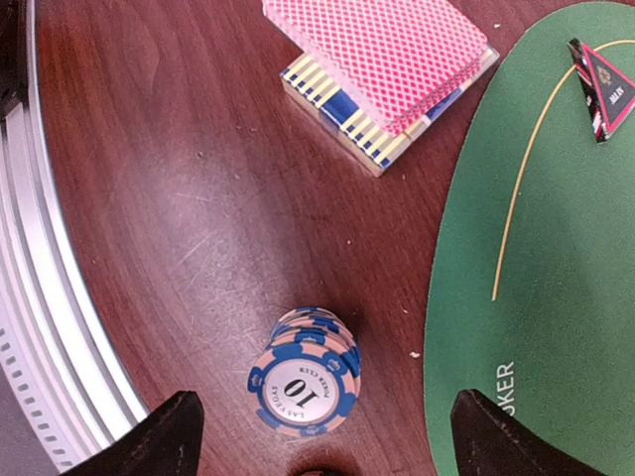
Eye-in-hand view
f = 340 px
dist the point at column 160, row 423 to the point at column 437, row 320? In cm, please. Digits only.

13.1

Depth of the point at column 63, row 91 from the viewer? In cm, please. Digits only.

16.4

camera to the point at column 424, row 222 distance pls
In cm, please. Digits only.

15.9

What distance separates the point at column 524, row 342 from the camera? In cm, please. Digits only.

15.5

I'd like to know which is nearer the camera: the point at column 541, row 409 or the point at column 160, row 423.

point at column 160, row 423

